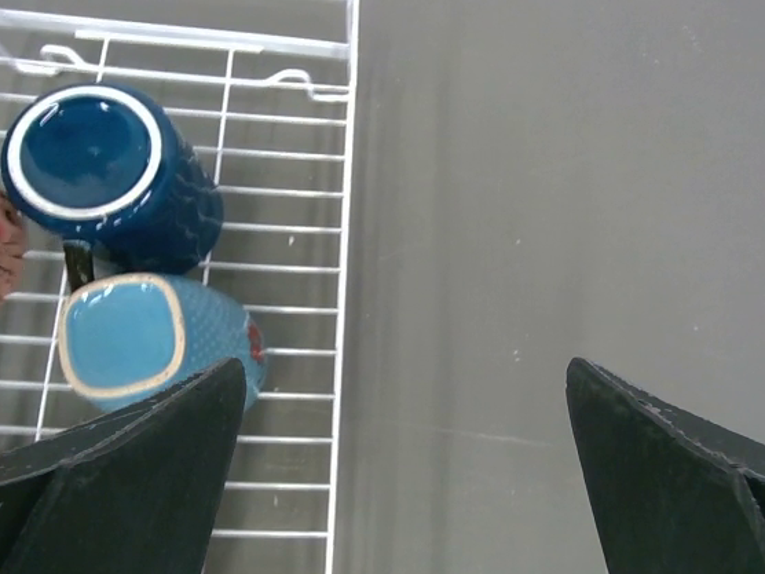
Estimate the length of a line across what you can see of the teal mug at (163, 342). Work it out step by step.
Actual span ≈ 9.8 cm
Endpoints: (58, 342), (260, 342)
Apparent span = 260 - 58 = 202 px
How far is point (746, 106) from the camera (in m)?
0.46
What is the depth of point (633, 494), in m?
0.10
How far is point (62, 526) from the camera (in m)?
0.07
